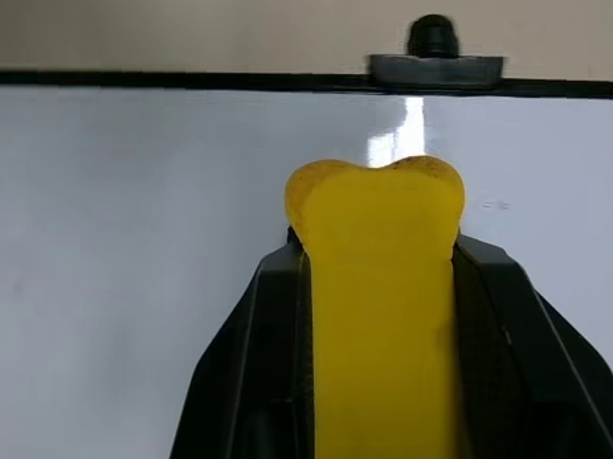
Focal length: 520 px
### Determine whether the spot at pixel (182, 103) is positioned at a distance of less than 5.5 centimeters from the camera.
no

### The eraser at (376, 330): less than 5 centimeters from camera?
no

### Out of the spot at pixel (498, 335) and the spot at pixel (404, 85), which one is the farther away?
It would be the spot at pixel (404, 85).

### Which is nearest the camera out of the spot at pixel (201, 168) and the spot at pixel (362, 381)?
The spot at pixel (362, 381), it seems.

